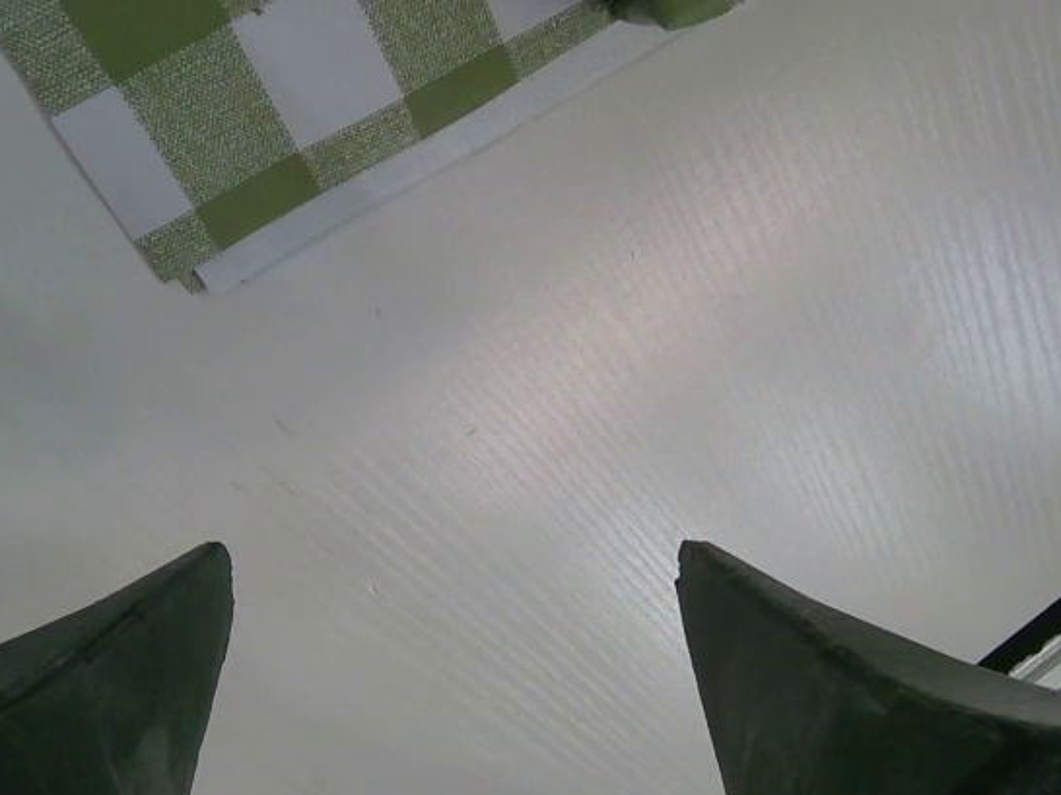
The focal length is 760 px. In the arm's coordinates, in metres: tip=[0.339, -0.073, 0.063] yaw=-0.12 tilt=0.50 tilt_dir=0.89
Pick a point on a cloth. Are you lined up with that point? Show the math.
Cloth: at (210, 115)
Spot straight below the gripper: (400, 457)
Error right in the picture ≈ -0.035 m
Error up in the picture ≈ 0.079 m
Picture right, in the arm's axes = (cos(yaw), sin(yaw)) = (cos(-0.12), sin(-0.12)) = (0.993, -0.120)
Picture up, in the arm's axes = (-sin(yaw), cos(yaw)) = (0.120, 0.993)
Move = error right · picture right + error up · picture up = -0.035 · (0.993, -0.120) + 0.079 · (0.120, 0.993) = (-0.025, 0.083) m
New position = tip + move = (0.339, -0.073) + (-0.025, 0.083) = (0.314, 0.010) m
Distance to move = √((-0.025)² + 0.083²) = 0.087 m
Lined up (within 0.02 m)? 0.087 ≥ 0.02, so no
